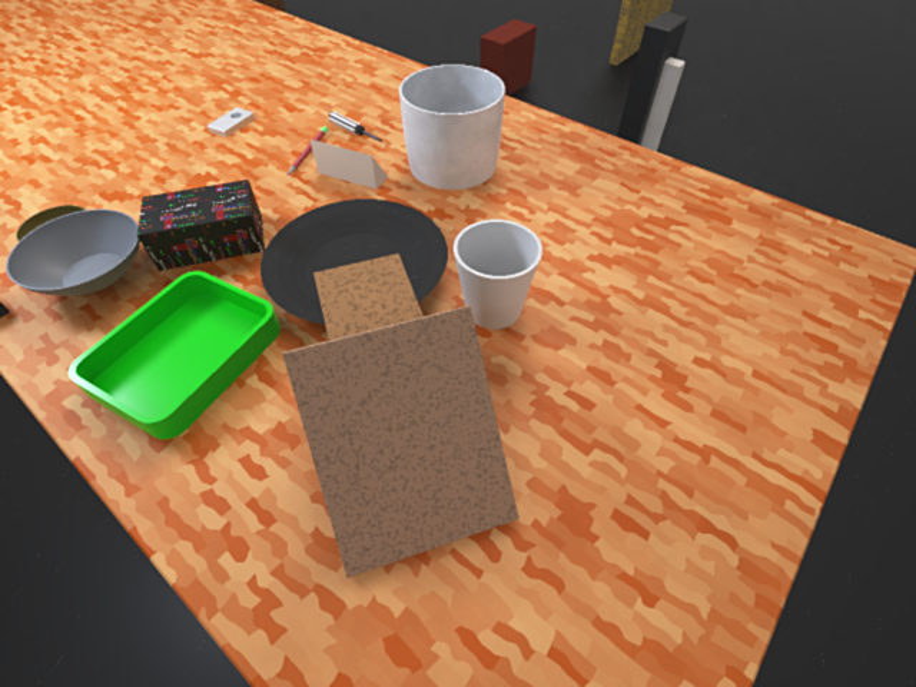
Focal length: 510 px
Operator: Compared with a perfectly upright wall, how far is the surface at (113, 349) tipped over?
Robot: 1 degree
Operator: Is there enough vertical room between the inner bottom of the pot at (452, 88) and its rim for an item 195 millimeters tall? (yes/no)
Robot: No
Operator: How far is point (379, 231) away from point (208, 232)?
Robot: 189 millimeters
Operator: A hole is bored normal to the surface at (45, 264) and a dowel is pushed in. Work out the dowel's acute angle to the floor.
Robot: 46 degrees
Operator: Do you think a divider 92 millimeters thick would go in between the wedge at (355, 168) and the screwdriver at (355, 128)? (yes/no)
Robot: No
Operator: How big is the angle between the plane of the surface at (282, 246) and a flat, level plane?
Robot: 25 degrees
